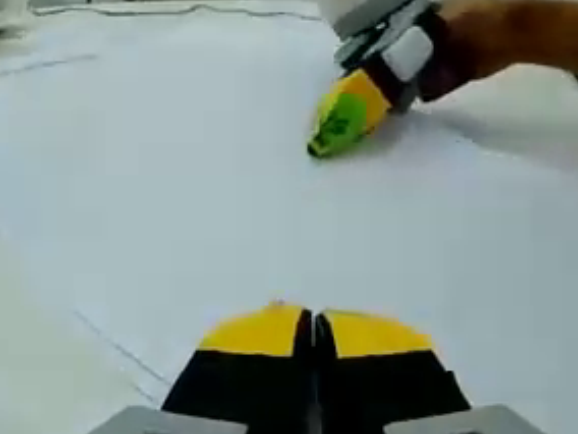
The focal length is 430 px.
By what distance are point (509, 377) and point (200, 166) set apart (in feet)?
0.590

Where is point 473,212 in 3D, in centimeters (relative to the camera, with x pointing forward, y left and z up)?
(21.1, -9.5, -0.1)

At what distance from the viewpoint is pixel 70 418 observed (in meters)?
0.094

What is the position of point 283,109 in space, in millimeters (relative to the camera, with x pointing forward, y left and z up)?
(331, 4, 85)

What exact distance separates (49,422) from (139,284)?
0.208ft

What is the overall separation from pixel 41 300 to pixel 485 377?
143mm

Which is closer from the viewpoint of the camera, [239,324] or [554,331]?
[239,324]

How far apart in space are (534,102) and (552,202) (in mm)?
297

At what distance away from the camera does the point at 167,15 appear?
2.669 feet

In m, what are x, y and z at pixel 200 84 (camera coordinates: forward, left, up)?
(0.371, 0.081, 0.118)

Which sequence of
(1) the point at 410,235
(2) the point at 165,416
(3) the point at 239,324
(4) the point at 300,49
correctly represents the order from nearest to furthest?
(2) the point at 165,416
(3) the point at 239,324
(1) the point at 410,235
(4) the point at 300,49

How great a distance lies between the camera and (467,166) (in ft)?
0.874

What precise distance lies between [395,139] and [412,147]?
15 millimetres

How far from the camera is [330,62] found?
524 millimetres

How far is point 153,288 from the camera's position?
14.4 cm

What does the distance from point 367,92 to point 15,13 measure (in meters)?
0.671

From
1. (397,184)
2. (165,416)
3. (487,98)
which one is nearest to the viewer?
(165,416)

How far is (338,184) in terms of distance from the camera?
22.9cm

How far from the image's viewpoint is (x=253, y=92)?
0.363 meters

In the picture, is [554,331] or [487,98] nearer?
[554,331]

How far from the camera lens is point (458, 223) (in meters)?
0.202

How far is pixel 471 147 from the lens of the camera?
0.296m

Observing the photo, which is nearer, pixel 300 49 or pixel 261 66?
pixel 261 66
